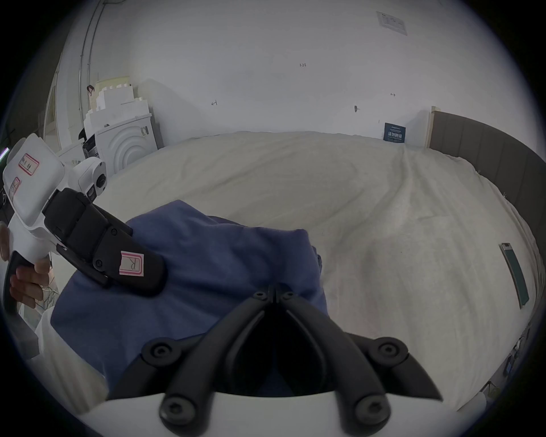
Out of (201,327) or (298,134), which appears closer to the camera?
(201,327)

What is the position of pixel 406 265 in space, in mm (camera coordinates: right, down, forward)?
(140, 49, 126)

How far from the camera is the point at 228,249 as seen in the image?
132mm

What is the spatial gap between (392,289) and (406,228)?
0.10m

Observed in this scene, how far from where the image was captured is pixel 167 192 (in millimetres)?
289

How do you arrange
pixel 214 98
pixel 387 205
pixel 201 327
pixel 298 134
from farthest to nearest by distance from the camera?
pixel 214 98 > pixel 298 134 > pixel 387 205 > pixel 201 327

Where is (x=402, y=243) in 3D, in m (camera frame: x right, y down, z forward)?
(0.153, 0.029, 0.149)

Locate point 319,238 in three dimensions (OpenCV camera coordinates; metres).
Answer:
(0.050, 0.021, 0.169)

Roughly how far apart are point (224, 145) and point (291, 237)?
0.60m

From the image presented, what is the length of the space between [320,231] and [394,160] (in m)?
0.40

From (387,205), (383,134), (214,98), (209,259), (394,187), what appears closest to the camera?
(209,259)

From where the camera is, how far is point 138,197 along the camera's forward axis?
11.54 inches

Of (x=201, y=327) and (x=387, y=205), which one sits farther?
(x=387, y=205)

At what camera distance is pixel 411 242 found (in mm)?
147

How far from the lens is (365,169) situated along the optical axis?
30.9 cm

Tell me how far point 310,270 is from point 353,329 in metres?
0.06

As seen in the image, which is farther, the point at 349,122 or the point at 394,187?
the point at 349,122

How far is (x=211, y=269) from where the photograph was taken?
0.403ft

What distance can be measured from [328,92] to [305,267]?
3.661 feet

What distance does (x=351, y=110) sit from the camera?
81.1 cm

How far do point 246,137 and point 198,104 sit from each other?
0.67 metres

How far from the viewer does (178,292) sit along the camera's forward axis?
0.12m

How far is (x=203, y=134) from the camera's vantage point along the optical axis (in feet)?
3.58
